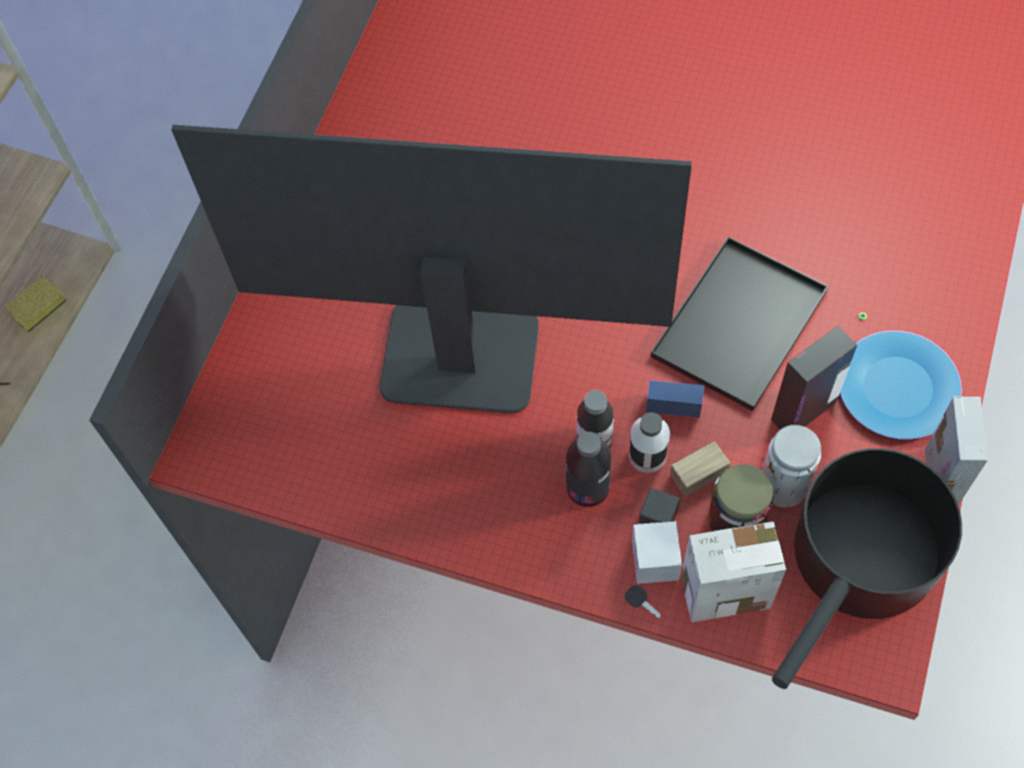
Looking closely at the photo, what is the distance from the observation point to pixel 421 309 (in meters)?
2.09

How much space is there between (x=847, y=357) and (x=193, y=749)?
1.56m

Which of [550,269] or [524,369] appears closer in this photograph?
[550,269]

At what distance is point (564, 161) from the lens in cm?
159.5

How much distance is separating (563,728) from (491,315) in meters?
1.01

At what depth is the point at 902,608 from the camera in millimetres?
1834

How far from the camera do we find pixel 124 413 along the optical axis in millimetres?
1861

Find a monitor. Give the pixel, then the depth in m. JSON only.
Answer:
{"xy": [446, 244], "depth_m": 1.783}

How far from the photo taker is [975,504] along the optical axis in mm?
2897

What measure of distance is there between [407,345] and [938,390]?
0.77 metres

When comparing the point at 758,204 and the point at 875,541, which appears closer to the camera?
the point at 875,541

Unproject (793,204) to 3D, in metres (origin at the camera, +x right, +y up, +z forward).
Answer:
(0.432, 0.275, 2.161)

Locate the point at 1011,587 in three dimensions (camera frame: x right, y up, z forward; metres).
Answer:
(0.998, -0.407, 2.815)

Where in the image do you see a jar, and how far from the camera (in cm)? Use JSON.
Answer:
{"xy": [792, 464], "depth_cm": 182.0}

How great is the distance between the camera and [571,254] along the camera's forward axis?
177.0 cm

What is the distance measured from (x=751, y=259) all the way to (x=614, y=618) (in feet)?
1.96

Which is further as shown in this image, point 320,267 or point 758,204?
point 758,204

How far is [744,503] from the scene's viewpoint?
182.6cm

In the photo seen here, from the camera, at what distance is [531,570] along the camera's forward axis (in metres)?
1.91
